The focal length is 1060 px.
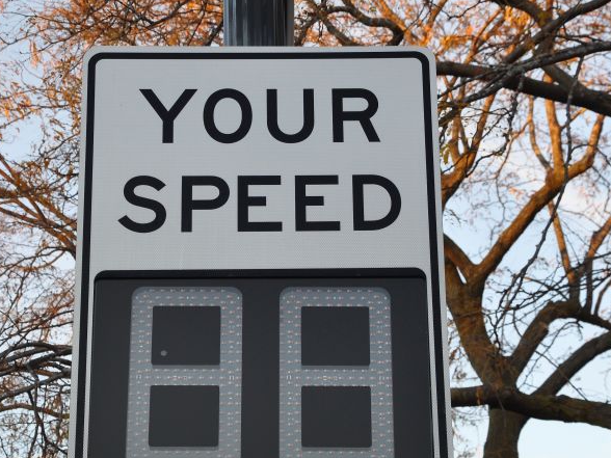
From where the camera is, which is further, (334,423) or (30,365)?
(30,365)

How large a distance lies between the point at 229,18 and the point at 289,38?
17cm

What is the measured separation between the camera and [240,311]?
2166 millimetres

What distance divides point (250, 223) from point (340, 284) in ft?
0.75

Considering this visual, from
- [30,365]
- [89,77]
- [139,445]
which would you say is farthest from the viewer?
[30,365]

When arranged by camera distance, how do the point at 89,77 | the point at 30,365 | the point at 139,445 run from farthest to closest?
the point at 30,365
the point at 89,77
the point at 139,445

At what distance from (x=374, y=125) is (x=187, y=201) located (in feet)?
1.49

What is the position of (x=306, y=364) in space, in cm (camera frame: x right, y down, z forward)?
(0, 27, 212)

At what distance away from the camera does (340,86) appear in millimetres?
2420

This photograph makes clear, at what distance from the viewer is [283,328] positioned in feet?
7.04

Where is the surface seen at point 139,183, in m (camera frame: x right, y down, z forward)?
(-0.36, -0.10, 2.29)

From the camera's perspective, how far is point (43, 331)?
10676 mm

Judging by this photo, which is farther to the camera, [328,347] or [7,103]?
[7,103]

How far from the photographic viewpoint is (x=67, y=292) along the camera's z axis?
11023mm

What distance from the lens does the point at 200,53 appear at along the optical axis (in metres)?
2.46

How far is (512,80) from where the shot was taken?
10.1 meters

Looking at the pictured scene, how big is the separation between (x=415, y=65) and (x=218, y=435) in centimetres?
98

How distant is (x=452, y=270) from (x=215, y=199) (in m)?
13.1

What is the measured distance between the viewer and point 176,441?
2.04 metres

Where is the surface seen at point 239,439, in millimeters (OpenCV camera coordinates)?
(-128, 409, 2045)

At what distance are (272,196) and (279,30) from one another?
0.65m

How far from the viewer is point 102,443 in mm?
2033

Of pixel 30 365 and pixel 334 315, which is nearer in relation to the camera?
pixel 334 315
